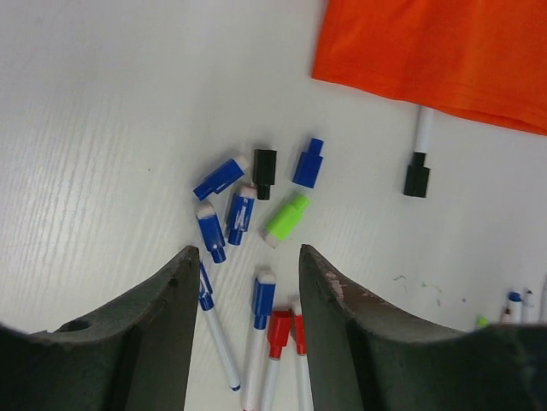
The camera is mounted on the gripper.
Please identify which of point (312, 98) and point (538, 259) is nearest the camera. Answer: point (312, 98)
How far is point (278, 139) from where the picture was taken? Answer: 252 mm
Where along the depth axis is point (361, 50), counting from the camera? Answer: 254 mm
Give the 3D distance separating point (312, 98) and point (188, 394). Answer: 229 mm
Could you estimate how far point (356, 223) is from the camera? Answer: 283 mm
